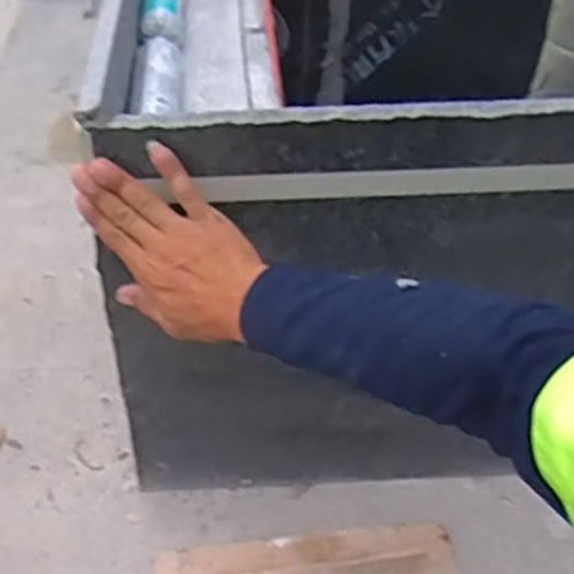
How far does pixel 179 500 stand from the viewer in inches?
35.69

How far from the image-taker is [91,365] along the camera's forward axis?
107.4 cm

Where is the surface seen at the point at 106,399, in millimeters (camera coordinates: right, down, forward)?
(-242, 151, 1022)

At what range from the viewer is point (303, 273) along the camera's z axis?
1.888 ft

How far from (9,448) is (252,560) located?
1.147 feet

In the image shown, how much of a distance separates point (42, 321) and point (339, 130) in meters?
0.672

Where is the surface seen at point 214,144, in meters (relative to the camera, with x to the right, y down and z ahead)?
(-0.059, -0.115, 0.630)

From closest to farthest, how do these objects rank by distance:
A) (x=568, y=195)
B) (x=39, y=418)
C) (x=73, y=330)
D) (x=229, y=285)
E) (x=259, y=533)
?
1. (x=229, y=285)
2. (x=568, y=195)
3. (x=259, y=533)
4. (x=39, y=418)
5. (x=73, y=330)

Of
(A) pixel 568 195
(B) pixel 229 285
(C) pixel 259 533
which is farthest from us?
(C) pixel 259 533

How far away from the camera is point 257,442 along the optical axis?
894 mm

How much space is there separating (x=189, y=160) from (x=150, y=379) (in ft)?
0.864

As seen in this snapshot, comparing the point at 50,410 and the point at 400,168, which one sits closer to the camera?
the point at 400,168

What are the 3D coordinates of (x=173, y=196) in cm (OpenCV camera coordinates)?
(-9.3, -7.3, 63.1)

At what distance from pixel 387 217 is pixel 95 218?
0.254 m

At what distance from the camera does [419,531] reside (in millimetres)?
872

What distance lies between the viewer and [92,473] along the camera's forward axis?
36.98 inches

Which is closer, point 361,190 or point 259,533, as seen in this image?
point 361,190

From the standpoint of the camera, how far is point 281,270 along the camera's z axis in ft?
1.932

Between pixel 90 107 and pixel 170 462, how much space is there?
1.454 feet

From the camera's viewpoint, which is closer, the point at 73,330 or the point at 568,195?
the point at 568,195

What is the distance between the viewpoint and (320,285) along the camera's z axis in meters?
0.556

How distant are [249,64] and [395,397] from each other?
1.784ft

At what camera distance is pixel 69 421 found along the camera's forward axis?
3.263ft
